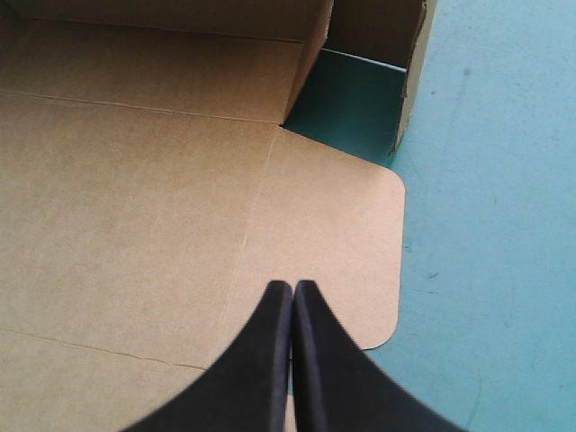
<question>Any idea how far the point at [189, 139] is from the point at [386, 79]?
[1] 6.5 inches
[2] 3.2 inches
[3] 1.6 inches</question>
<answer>[1]</answer>
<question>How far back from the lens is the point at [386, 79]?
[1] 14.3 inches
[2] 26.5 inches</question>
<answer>[1]</answer>
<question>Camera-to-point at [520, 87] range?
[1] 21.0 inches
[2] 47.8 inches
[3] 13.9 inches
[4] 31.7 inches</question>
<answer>[3]</answer>
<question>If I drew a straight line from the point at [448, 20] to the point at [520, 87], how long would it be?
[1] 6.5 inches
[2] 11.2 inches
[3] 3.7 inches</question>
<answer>[3]</answer>
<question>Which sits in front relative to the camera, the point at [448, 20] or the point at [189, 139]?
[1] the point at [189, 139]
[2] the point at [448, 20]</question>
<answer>[1]</answer>
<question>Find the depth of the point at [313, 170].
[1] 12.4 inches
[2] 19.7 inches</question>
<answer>[1]</answer>
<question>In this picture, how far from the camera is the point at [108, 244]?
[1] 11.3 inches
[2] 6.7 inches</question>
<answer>[1]</answer>
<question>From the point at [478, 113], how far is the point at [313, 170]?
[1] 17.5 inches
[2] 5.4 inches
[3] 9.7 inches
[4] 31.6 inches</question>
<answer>[2]</answer>
